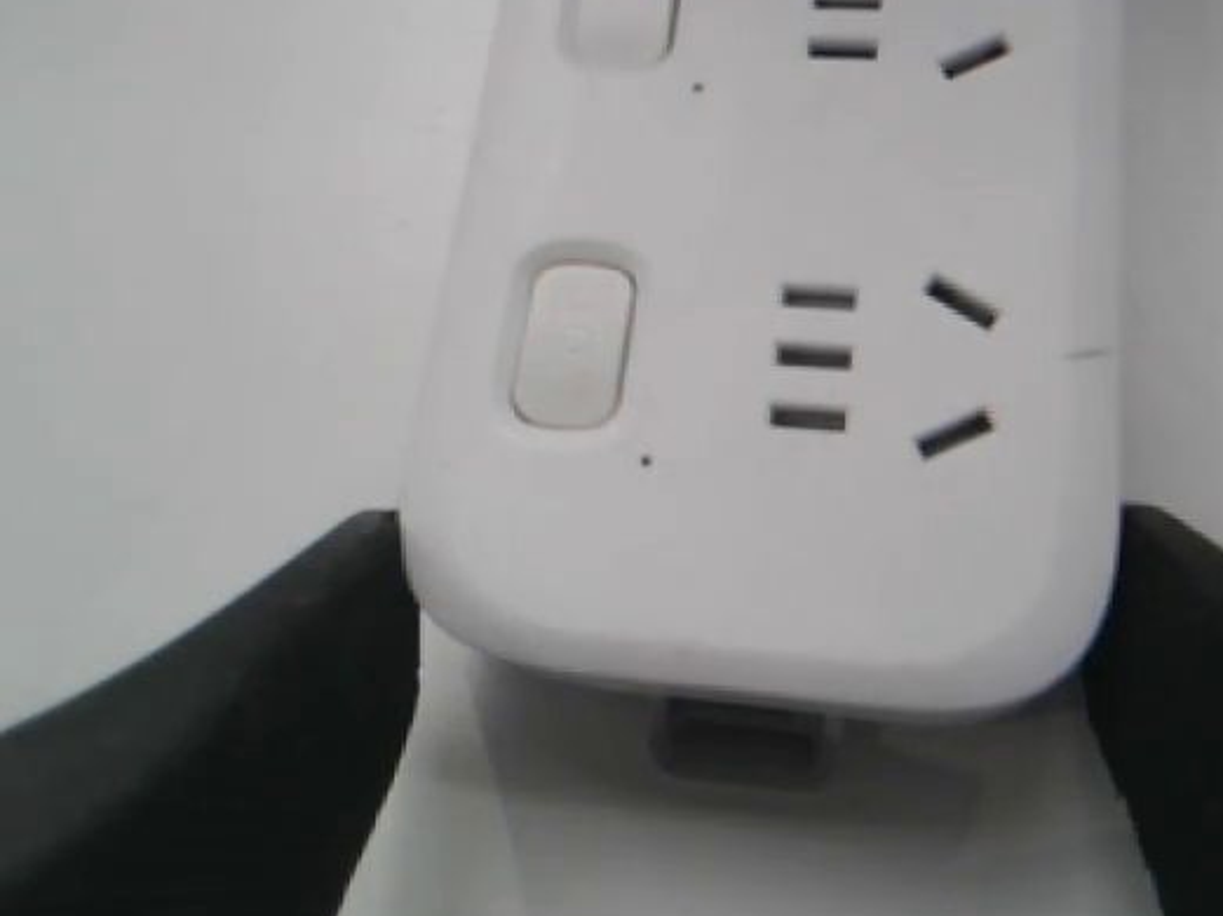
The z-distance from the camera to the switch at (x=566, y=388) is twelve centimetres.
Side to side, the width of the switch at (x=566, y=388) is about one centimetre.
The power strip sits eleven centimetres from the camera.
